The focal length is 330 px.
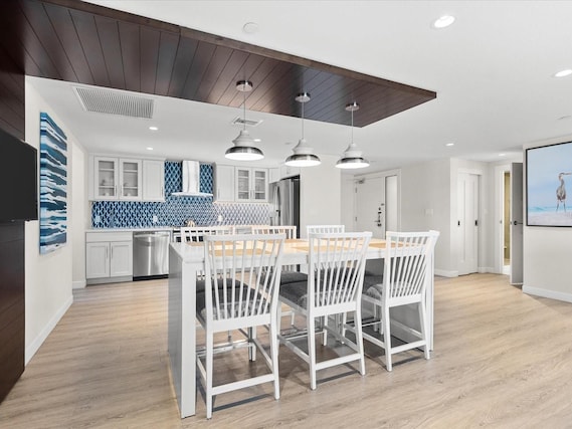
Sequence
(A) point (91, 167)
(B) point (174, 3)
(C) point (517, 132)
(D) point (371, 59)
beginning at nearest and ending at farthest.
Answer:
(B) point (174, 3), (D) point (371, 59), (C) point (517, 132), (A) point (91, 167)

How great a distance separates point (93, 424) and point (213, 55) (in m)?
2.23

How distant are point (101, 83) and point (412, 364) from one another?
10.3 feet

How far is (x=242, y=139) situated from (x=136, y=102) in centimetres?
117

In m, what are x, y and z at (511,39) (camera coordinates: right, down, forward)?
(1.33, -1.04, 1.97)

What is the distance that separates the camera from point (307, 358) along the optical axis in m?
2.22

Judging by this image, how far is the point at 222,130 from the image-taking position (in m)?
3.94

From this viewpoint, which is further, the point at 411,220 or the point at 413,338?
the point at 411,220

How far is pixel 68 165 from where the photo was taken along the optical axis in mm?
3781

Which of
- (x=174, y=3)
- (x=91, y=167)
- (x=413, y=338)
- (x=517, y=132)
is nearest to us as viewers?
(x=174, y=3)

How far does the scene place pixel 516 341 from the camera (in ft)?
9.85

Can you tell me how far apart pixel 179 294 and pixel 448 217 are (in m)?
5.37

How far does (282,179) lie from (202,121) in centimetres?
273

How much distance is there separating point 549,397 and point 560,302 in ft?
9.66

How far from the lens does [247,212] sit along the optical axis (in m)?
6.92

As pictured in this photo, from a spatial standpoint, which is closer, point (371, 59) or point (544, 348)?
point (371, 59)

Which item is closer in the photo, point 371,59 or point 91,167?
point 371,59

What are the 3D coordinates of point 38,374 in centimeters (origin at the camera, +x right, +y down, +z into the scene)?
(-175, 113, 232)

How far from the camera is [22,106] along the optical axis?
2.31 meters

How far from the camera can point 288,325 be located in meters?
3.42

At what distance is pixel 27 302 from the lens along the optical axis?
2.54 m

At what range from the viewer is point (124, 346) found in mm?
2827

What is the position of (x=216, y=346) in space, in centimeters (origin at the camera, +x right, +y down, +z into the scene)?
(-54, 102, 256)
